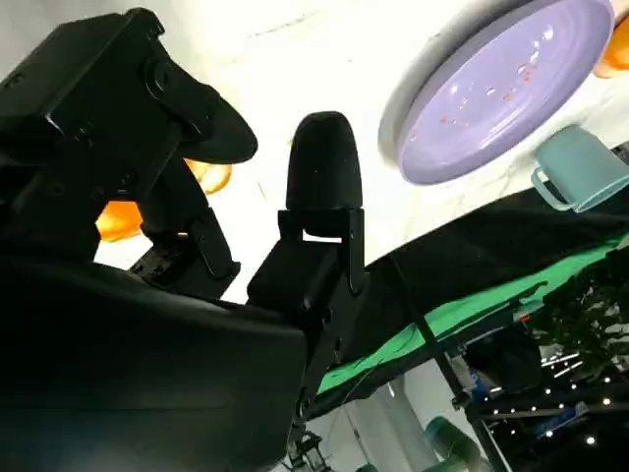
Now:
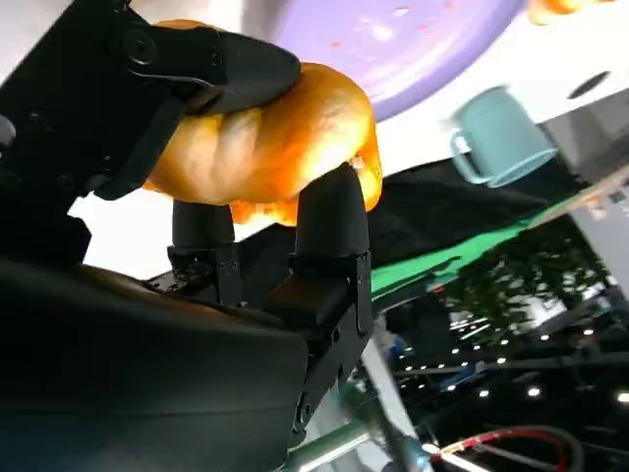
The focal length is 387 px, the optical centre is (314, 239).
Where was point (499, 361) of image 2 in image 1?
[603, 402]
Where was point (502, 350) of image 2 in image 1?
[605, 389]
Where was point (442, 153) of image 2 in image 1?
[524, 186]
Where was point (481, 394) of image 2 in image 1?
[586, 441]
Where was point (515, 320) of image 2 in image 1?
[616, 352]
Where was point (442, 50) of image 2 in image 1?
[522, 110]
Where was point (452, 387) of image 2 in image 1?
[550, 433]
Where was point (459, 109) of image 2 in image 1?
[537, 147]
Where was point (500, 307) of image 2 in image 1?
[596, 338]
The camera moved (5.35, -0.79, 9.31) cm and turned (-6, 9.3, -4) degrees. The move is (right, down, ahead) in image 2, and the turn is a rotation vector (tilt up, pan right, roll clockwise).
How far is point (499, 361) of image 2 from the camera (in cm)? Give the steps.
Same point in image 1: (603, 402)
Lens distortion: small
With the camera's turn undone = (603, 402) rotated by (6, -9.3, 4) degrees = (498, 358)
Shift in y = 358 − 361 = -3 px, too small to triangulate
Estimated depth ≈ 422.3 cm
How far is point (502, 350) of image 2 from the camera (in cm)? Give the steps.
Same point in image 1: (605, 389)
Lens distortion: small
With the camera's turn undone = (605, 389) rotated by (6, -9.3, 4) degrees = (501, 348)
Shift in y = 348 − 350 = -2 px, too small to triangulate
Estimated depth ≈ 419.3 cm
